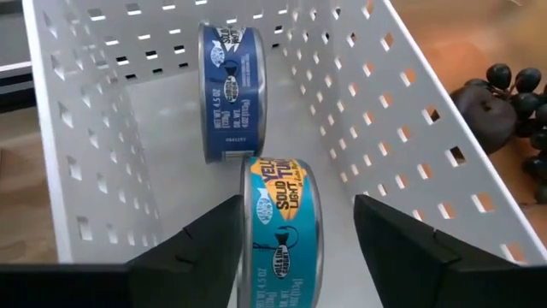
The real-world length of the can @ (231,50) comes to approximately 72 mm.
The can @ (231,50) measures 33 mm across.
